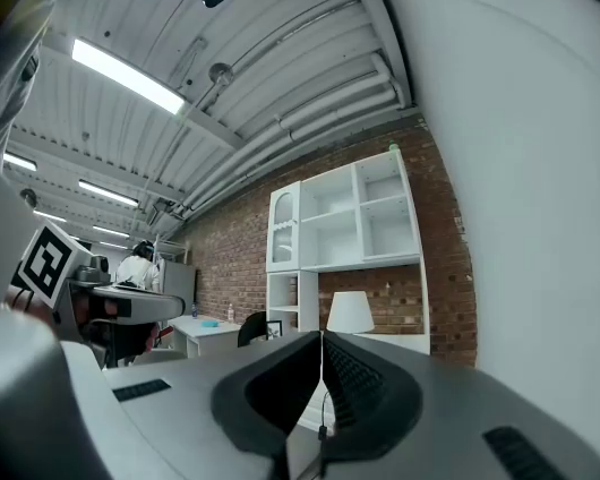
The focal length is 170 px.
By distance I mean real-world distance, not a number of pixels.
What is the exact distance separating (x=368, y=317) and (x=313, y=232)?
2.428 ft

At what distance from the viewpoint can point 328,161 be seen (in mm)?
1536

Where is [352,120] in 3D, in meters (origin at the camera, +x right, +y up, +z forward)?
(0.431, 1.064, 1.300)

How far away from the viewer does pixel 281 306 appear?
3.925 ft

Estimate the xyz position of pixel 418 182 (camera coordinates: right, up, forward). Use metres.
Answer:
(0.810, 0.416, 0.994)

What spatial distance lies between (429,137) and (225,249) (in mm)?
2521

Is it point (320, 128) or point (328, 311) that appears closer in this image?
point (328, 311)

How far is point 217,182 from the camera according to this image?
2.294 meters

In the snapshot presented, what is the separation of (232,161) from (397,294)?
81.09 inches

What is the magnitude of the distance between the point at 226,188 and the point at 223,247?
2.680ft

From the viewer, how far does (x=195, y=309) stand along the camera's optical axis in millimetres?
1950

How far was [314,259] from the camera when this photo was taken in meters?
1.197

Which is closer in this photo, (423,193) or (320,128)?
(423,193)

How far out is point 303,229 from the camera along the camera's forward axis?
3.810ft

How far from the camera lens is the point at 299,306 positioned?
3.214 ft

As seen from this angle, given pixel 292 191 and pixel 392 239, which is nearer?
pixel 392 239

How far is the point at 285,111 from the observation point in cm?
162.6
